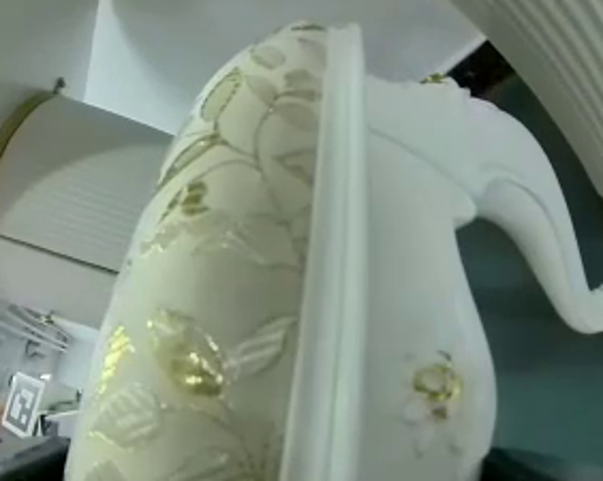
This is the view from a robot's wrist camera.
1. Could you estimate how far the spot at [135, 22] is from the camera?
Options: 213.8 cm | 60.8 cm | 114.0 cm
60.8 cm
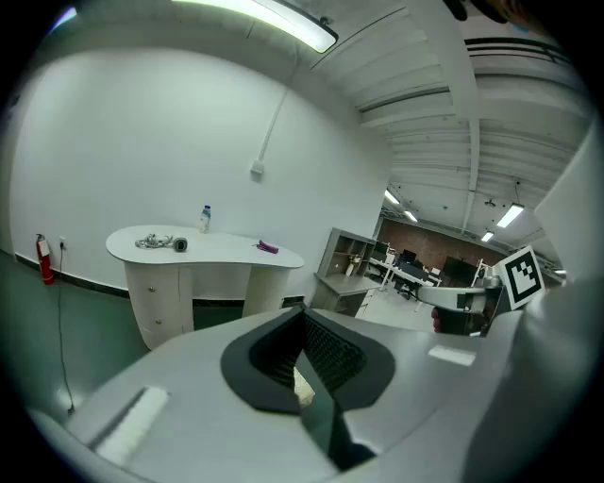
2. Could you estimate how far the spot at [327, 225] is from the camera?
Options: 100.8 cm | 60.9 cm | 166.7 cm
166.7 cm
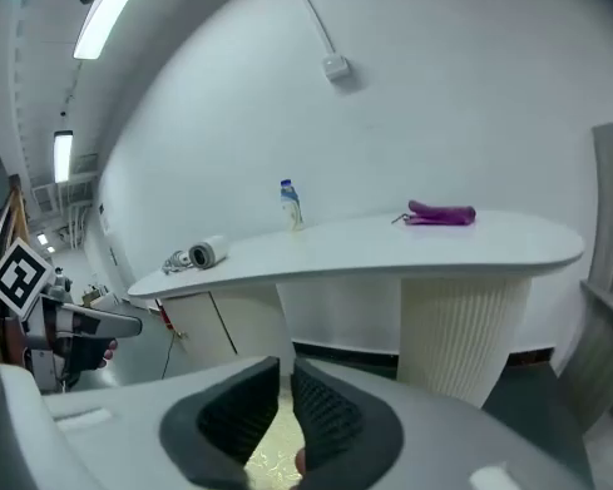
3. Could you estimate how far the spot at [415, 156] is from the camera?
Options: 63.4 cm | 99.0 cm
63.4 cm
